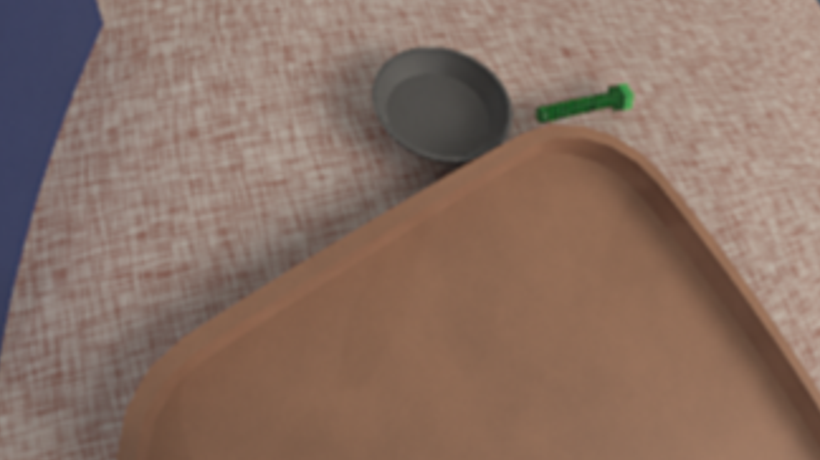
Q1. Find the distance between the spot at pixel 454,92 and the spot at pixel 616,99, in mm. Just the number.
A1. 75

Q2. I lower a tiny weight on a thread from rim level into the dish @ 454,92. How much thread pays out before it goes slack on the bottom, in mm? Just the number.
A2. 10

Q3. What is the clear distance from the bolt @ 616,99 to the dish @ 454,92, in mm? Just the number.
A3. 15

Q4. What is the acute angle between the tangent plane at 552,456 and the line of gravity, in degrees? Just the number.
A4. 90

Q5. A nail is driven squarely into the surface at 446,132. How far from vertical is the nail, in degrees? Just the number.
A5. 0

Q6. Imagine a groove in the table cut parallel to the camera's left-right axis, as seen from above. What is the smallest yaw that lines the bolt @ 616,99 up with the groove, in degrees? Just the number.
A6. 24

